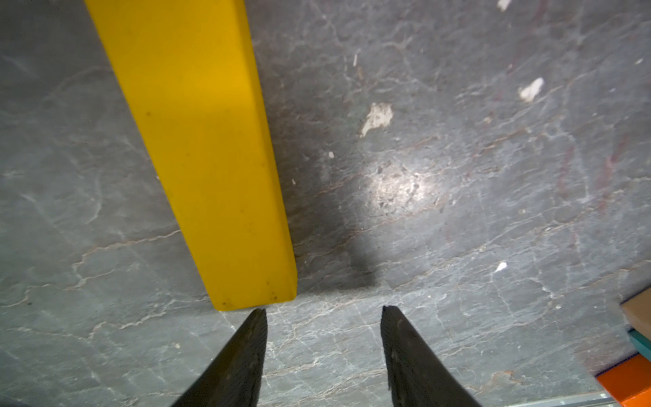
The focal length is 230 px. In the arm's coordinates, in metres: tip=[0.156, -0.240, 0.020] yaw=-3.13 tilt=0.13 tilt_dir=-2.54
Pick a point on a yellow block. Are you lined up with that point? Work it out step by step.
Yellow block: at (177, 45)
Going straight down, the gripper lands at: (322, 304)
Offset right in the image: about -0.034 m
Offset up in the image: about 0.093 m
Image right, in the arm's axes = (cos(yaw), sin(yaw)) = (cos(-3.13), sin(-3.13)) = (-1.000, -0.012)
Image up, in the arm's axes = (-sin(yaw), cos(yaw)) = (0.012, -1.000)
Move = offset right * image right + offset up * image up = -0.034 * (-1.000, -0.012) + 0.093 * (0.012, -1.000) = (0.035, -0.093) m
New position = tip + move = (0.156, -0.240) + (0.035, -0.093) = (0.191, -0.333) m
Length of the move = sqrt(0.035^2 + (-0.093)^2) = 0.099 m
Lined up (within 0.02 m)? 0.099 >= 0.02, so no
